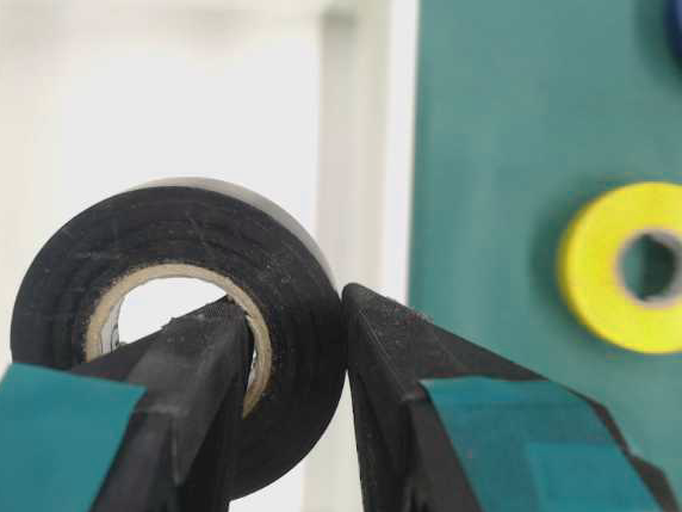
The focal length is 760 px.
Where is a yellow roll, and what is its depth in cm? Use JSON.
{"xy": [632, 211], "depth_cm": 33.5}
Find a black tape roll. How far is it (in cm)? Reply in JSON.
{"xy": [209, 229], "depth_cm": 14.1}
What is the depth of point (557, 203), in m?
0.355
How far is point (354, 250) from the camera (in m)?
0.351
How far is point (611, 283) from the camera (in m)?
0.336
